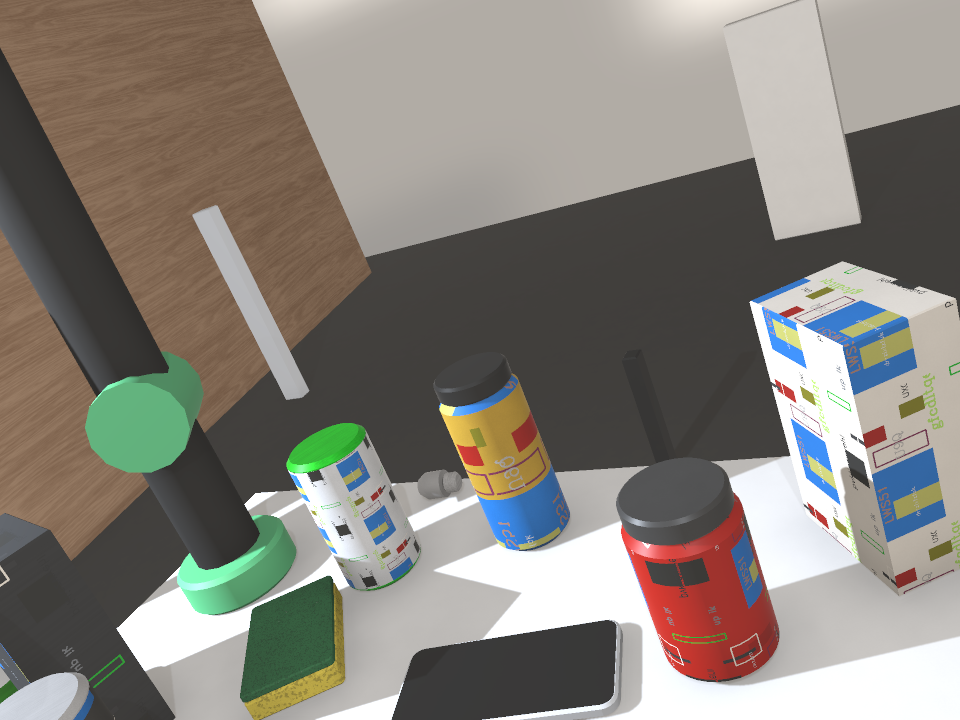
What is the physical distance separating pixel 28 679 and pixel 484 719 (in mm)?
297

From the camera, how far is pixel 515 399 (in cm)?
58.8

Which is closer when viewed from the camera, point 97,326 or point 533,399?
point 97,326

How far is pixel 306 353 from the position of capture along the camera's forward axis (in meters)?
4.387

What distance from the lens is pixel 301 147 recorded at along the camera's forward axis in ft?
16.751

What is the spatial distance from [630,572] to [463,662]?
0.128m

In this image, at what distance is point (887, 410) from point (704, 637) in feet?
0.494

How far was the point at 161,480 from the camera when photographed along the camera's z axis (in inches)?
26.66

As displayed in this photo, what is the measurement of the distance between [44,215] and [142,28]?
12.998 feet

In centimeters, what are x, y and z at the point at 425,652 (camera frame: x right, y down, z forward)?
(-3.6, 19.6, 55.2)

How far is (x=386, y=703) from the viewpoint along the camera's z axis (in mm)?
534

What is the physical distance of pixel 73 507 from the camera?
3102mm

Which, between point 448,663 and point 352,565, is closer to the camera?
point 448,663

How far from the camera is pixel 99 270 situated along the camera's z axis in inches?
24.73

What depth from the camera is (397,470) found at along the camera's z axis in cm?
273.3

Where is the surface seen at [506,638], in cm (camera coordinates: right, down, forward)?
(1.7, 18.1, 53.5)

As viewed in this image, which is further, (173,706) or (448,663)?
(173,706)
